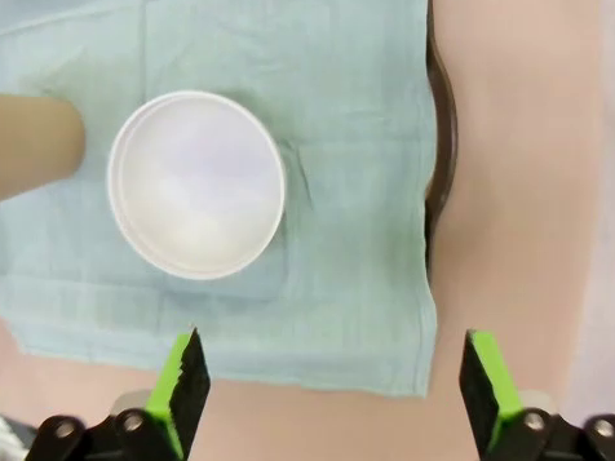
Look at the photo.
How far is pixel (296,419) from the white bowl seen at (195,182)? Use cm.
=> 20.8 centimeters.
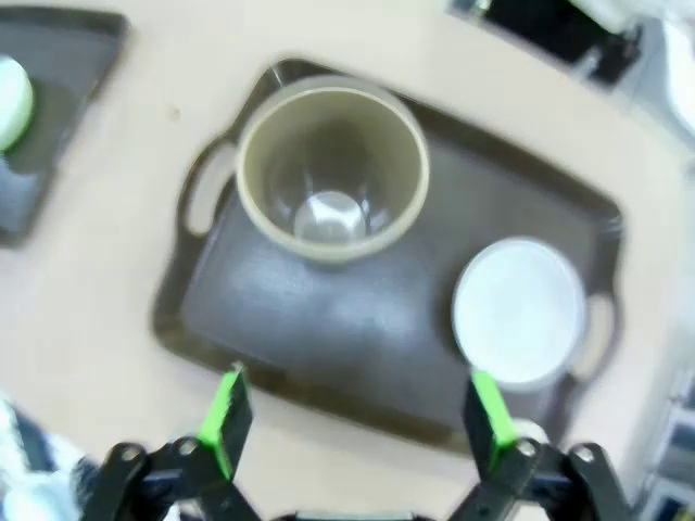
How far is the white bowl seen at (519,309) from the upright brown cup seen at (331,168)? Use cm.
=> 20.2 centimeters.
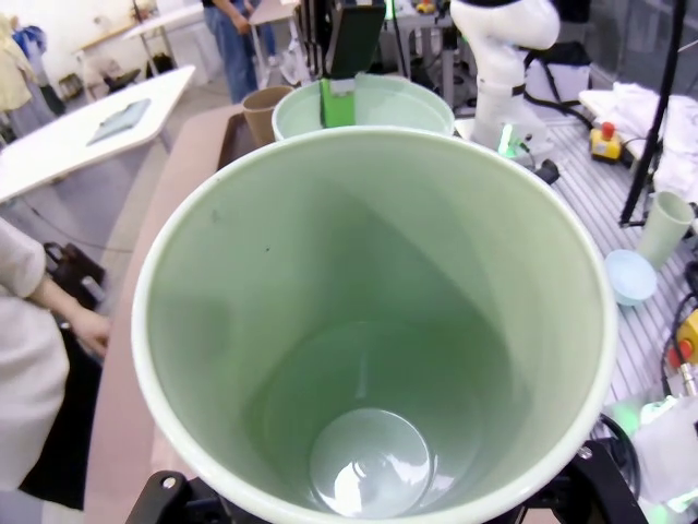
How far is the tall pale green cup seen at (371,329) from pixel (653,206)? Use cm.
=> 67.5 centimeters.
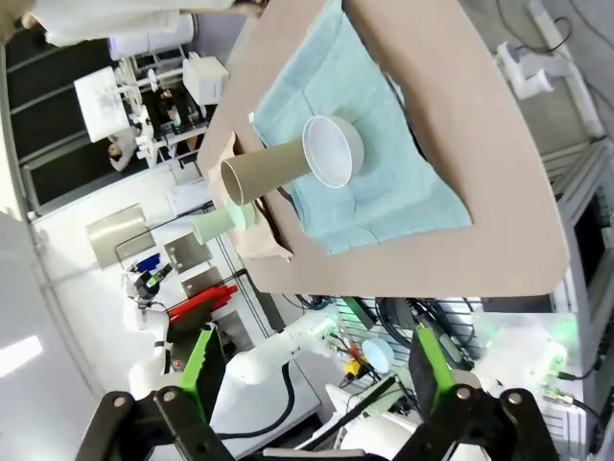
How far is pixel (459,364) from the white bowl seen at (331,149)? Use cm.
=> 54.2 centimeters.
